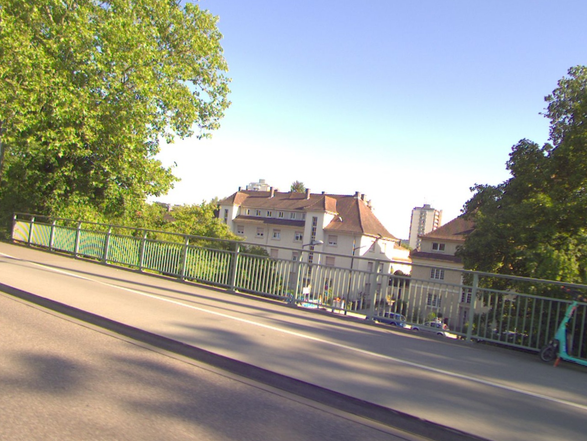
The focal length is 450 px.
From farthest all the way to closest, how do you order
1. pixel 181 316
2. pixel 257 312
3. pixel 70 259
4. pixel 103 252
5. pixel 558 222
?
pixel 103 252, pixel 70 259, pixel 558 222, pixel 257 312, pixel 181 316

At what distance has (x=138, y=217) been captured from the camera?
2409cm

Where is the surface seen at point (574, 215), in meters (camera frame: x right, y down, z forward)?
(7.45, -0.12, 11.50)

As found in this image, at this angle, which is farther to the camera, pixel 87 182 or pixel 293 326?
pixel 87 182

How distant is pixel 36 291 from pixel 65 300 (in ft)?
3.79

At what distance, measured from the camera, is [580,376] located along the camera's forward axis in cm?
633

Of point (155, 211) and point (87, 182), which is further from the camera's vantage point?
point (155, 211)

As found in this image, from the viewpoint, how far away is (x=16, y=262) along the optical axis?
45.5 ft

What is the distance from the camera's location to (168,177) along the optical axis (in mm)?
21712

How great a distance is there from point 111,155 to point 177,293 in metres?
12.5

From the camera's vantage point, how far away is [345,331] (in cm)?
806

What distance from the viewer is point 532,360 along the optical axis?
282 inches

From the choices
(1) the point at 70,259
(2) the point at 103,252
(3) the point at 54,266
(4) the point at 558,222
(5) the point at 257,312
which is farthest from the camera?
(2) the point at 103,252

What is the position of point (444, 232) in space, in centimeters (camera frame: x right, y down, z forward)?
(1891, 146, 5520)

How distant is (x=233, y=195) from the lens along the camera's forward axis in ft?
250

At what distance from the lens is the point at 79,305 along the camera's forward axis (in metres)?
7.99

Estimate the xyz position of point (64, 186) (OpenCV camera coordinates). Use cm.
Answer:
(-988, -140, 2038)

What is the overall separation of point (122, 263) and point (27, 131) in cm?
817

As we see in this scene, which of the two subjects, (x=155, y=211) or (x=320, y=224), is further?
(x=320, y=224)

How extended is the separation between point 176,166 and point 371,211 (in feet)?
166

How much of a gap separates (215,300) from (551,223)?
9056 mm

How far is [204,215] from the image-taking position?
22.6 metres

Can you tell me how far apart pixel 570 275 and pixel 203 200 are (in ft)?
57.7
